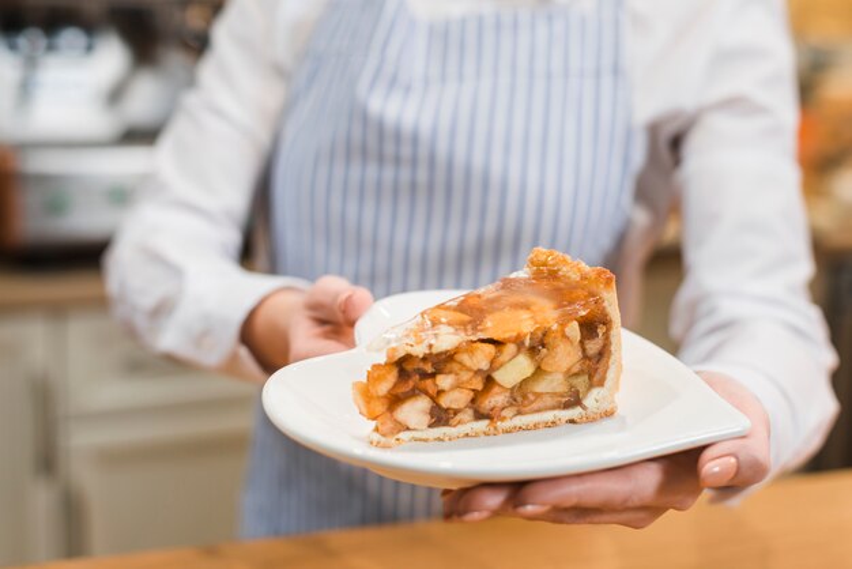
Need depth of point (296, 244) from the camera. 1021 mm
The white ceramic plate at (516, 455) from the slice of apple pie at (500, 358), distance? 55 mm
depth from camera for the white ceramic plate 700 mm
